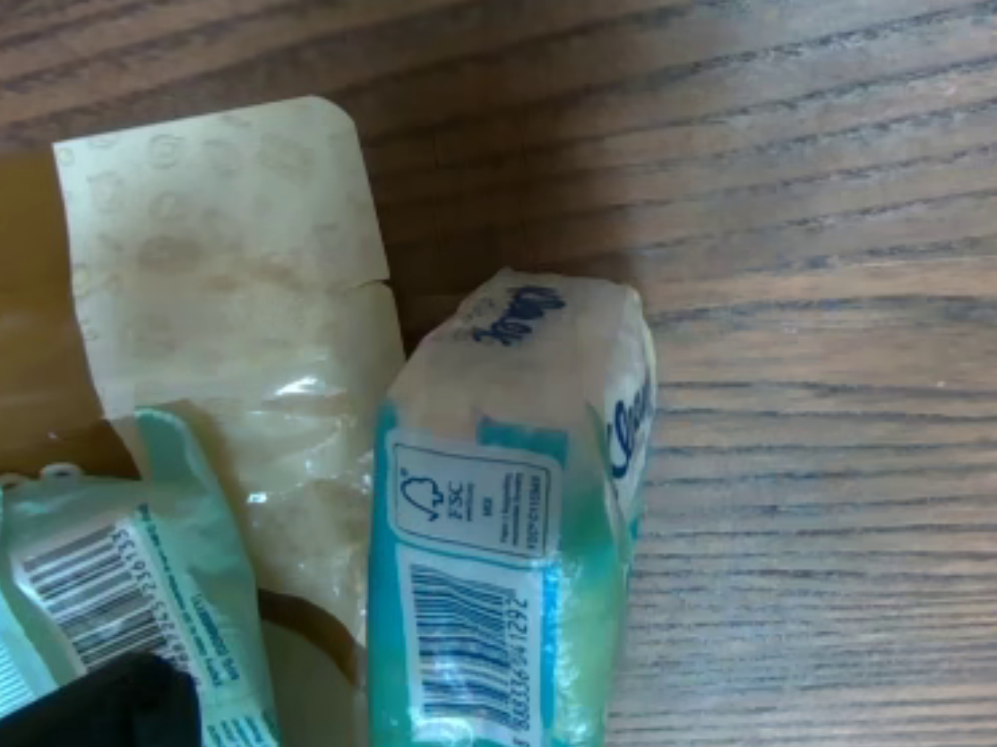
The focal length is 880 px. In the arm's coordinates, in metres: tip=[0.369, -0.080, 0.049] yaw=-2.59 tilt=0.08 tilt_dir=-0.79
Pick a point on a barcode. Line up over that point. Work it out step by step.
Barcode: pixel (87, 579)
Going straight down, the gripper lands at: (599, 686)
Error right in the image ≈ -0.072 m
Error up in the image ≈ -0.002 m
Image right, in the arm's axes = (cos(yaw), sin(yaw)) = (cos(-2.59), sin(-2.59)) = (-0.852, -0.524)
Image up, in the arm's axes = (-sin(yaw), cos(yaw)) = (0.524, -0.852)
Move = error right · image right + error up · image up = -0.072 · (-0.852, -0.524) + (-0.002) · (0.524, -0.852) = (0.060, 0.039) m
Target = tip + move = (0.369, -0.080) + (0.060, 0.039) = (0.429, -0.041) m
Length of the move = √(0.060² + 0.039²) = 0.072 m
Lined up to begin with (within 0.02 m)? 0.072 ≥ 0.02, so no
